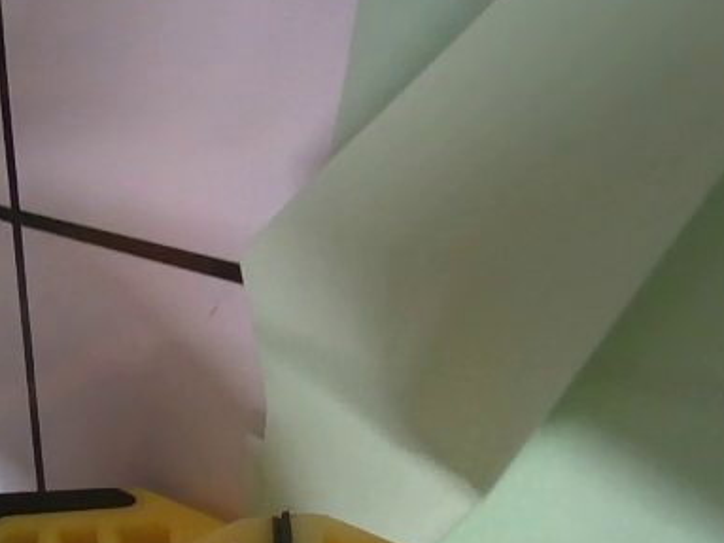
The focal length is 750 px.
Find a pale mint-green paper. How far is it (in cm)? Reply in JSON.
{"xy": [454, 265], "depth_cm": 10.8}
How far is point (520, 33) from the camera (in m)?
0.095
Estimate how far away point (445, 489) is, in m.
0.116
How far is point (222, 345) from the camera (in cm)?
14.5
